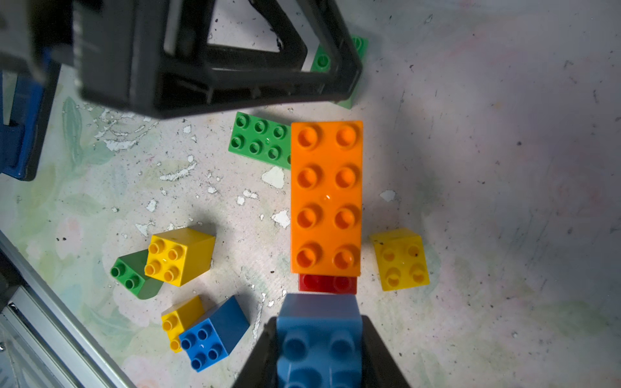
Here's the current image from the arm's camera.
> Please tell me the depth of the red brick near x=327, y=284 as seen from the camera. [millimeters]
107
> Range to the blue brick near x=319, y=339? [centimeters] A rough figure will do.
8
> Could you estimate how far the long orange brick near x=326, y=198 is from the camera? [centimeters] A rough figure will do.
9
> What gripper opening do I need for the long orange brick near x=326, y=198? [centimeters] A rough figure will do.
3
